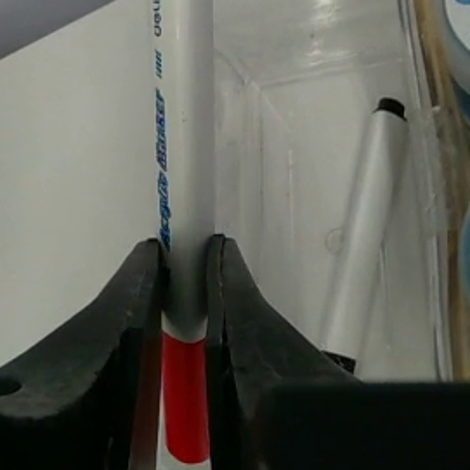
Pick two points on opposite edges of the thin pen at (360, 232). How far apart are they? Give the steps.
True span ≈ 1.4 cm
Opposite edges: (343, 229), (384, 237)
Span in the image = √((384 − 343)² + (237 − 229)²) = 42 px
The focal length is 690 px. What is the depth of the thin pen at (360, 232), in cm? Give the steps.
Distance = focal length × true span / span in the image = 690 × 1.4 / 42 = 23.0 cm
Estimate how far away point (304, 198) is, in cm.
25.6
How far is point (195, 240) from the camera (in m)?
0.14
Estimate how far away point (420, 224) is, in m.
0.24
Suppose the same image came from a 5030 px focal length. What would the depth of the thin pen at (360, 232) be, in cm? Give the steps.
Distance = focal length × true span / span in the image = 5030 × 1.4 / 42 = 167.7 cm
